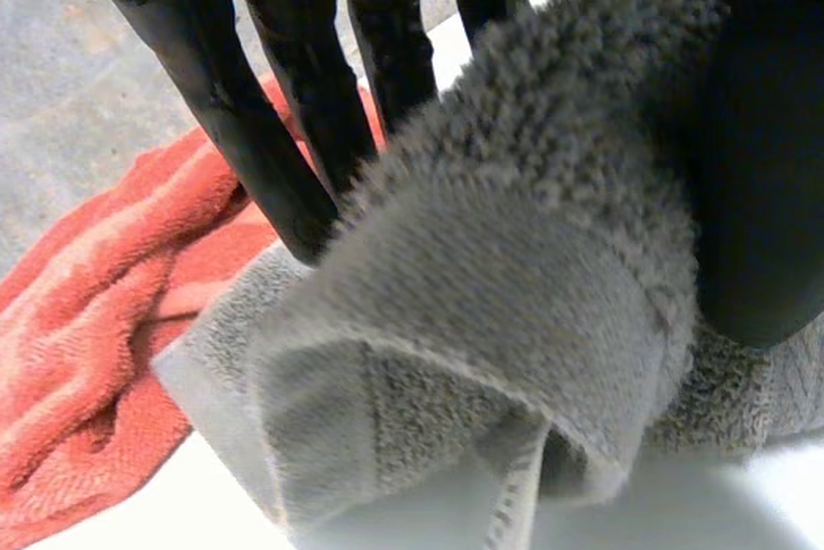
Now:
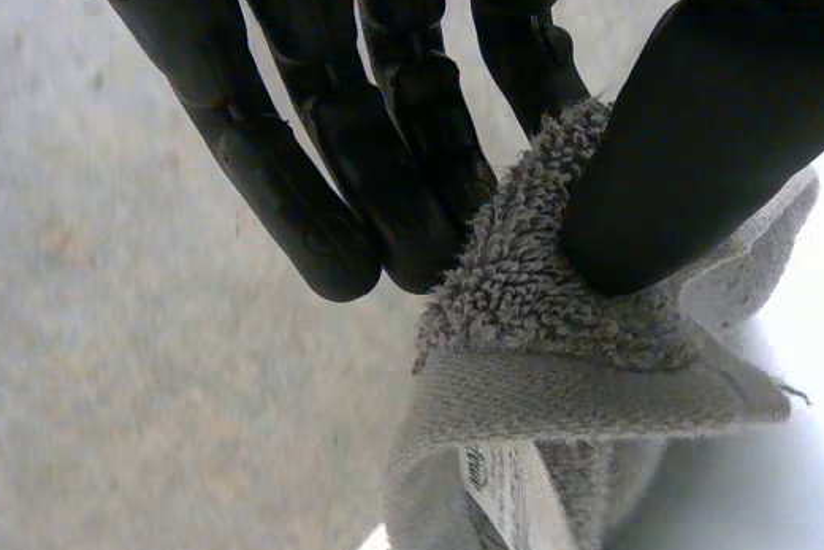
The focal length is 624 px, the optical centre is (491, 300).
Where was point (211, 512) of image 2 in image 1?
[76, 59]
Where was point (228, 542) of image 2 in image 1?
[97, 101]
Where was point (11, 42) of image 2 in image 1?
out of view
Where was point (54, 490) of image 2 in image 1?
out of view
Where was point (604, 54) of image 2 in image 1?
out of view
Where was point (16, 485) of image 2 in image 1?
out of view
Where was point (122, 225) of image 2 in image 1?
out of view
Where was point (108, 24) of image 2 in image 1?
out of view
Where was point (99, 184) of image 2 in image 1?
out of view
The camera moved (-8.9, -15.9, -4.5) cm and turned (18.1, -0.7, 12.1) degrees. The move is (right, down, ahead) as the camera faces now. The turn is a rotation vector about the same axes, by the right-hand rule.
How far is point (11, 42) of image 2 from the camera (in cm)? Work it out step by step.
Match in image 1: out of view, so can't triangulate
Depth: about 51.0 cm
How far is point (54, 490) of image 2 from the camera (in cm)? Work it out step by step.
Match in image 1: out of view, so can't triangulate
Depth: about 52.9 cm
